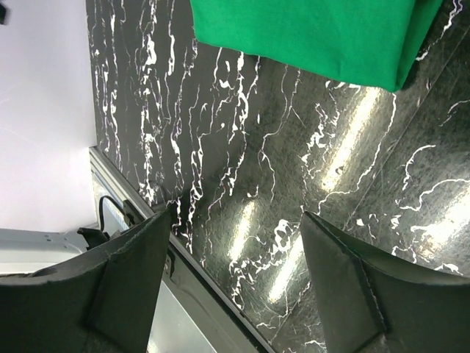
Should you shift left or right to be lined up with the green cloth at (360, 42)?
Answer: right
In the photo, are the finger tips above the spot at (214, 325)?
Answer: yes
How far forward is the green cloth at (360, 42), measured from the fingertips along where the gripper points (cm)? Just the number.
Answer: 11.5
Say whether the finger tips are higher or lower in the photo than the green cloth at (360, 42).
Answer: lower
